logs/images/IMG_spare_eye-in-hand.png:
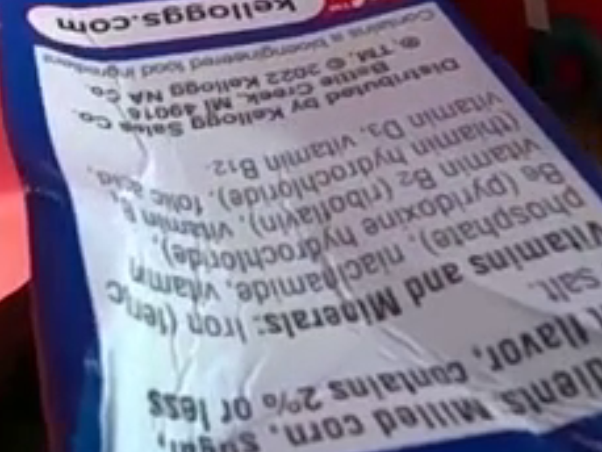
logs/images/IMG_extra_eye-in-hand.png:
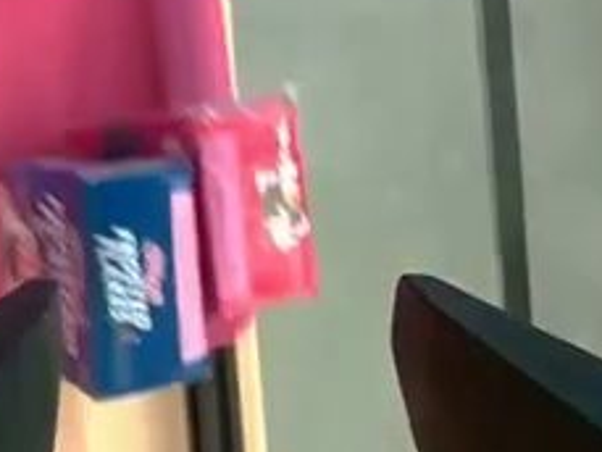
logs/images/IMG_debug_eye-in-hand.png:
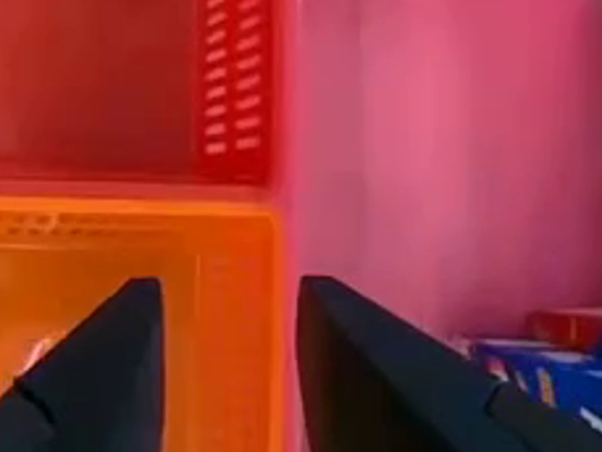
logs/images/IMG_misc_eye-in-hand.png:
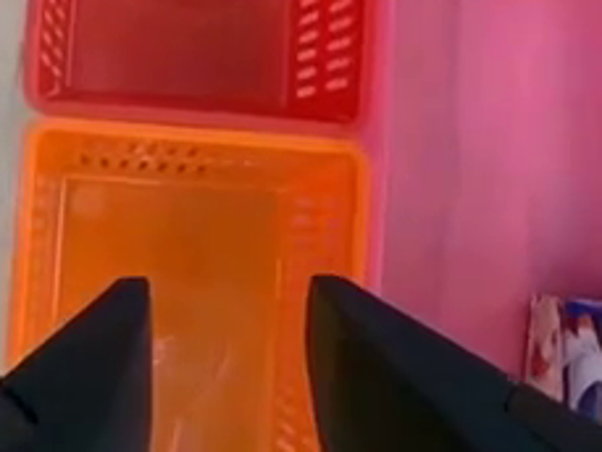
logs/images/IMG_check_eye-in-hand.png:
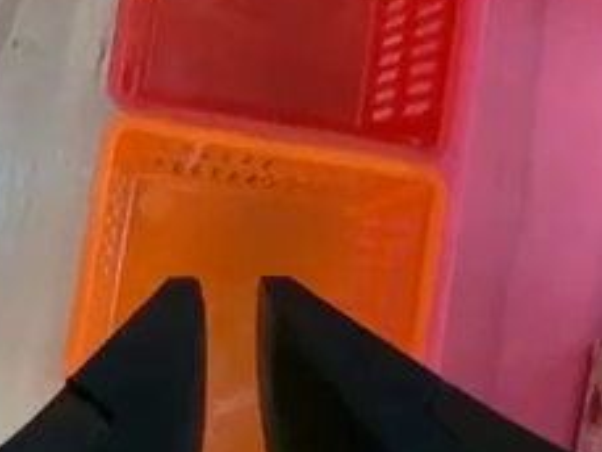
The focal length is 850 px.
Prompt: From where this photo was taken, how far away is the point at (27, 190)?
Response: ~312 mm

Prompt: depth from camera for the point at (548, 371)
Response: ~361 mm

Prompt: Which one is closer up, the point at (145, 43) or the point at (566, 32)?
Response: the point at (145, 43)

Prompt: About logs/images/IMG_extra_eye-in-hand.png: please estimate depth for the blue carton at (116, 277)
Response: ~259 mm

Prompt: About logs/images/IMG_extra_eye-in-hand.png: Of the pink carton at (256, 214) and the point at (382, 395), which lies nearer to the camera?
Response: the pink carton at (256, 214)

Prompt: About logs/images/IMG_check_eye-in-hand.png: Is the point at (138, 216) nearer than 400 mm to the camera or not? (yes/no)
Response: yes

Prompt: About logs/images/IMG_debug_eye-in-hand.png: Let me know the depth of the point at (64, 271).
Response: ~309 mm

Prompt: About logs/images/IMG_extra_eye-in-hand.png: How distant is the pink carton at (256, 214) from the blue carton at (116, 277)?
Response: ~54 mm

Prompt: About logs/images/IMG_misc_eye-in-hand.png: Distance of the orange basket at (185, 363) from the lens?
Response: ~328 mm

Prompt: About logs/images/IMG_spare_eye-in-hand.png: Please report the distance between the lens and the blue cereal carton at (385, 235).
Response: ~67 mm

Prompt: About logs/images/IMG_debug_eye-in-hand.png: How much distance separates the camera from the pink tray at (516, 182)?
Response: ~386 mm

